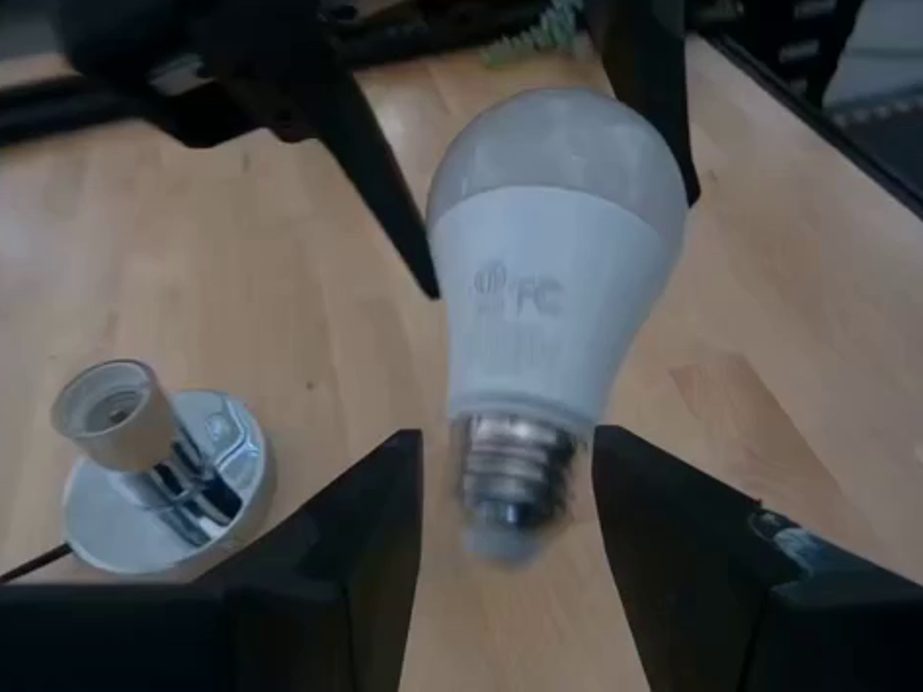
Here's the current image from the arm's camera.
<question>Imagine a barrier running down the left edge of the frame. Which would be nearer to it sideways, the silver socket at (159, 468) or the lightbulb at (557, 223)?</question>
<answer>the silver socket</answer>
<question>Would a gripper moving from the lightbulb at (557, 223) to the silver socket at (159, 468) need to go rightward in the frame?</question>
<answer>no</answer>
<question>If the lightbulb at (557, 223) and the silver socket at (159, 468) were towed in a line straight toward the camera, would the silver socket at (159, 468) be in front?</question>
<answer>no</answer>
